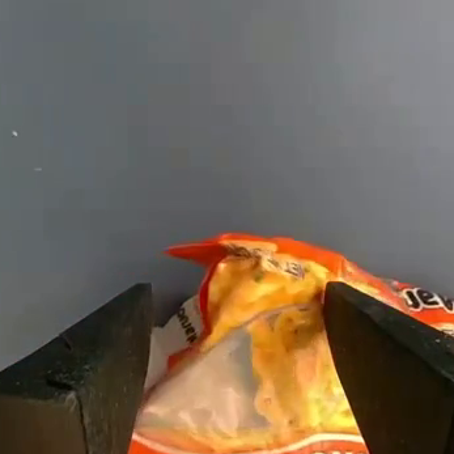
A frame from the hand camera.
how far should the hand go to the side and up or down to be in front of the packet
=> 0 centimetres left / 2 centimetres down
